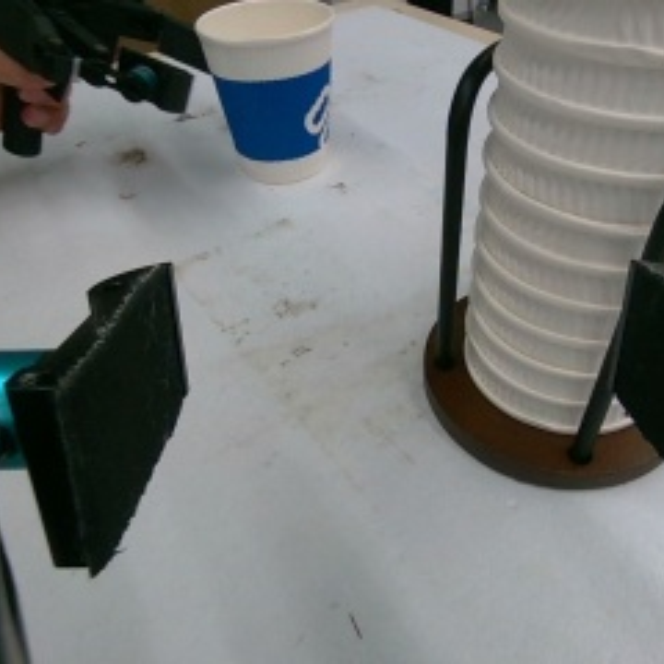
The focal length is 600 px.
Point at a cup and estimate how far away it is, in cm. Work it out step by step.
Pixel: (247, 59)
Edges: (219, 92), (330, 92)
Apparent size = 330 - 219 = 111 px
Actual size ≈ 6.5 cm
Distance from the camera = focal length × actual size / apparent size = 600 × 6.5 / 111 = 35.1 cm
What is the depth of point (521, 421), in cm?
22.4
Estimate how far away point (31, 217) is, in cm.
37.3
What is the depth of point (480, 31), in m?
0.578
